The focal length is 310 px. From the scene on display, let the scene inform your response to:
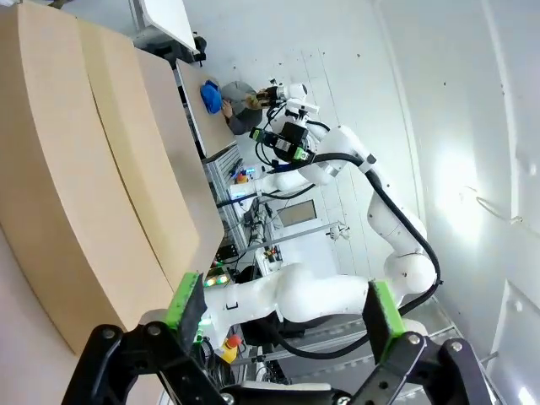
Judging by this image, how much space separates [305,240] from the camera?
77.94 inches

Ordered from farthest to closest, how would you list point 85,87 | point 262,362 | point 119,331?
point 262,362
point 85,87
point 119,331

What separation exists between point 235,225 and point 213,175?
328 millimetres

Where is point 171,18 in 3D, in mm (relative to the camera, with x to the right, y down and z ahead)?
(-393, -752, 1020)

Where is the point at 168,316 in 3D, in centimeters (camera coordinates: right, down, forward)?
(-3.9, 4.2, 10.9)

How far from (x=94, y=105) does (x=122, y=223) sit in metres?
0.13

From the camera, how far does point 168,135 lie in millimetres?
740

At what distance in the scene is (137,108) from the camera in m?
0.37

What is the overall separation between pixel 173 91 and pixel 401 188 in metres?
3.24

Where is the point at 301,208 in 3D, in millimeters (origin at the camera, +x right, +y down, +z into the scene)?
(270, 13, 2629)

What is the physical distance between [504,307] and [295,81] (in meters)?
3.02

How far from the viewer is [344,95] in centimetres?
314.1

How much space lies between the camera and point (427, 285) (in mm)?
722

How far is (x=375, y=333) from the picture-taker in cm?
11.9

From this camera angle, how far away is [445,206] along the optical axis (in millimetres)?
2843

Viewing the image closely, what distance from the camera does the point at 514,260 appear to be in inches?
69.36

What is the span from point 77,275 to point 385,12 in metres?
3.56

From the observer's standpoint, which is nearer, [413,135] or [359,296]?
[359,296]

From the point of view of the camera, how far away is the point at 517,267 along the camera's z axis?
1.72m

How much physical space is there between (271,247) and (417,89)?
217.9 cm

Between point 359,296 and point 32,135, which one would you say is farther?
point 359,296

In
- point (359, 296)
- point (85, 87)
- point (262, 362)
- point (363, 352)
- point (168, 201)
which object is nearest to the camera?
point (85, 87)

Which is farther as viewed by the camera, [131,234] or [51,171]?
[131,234]
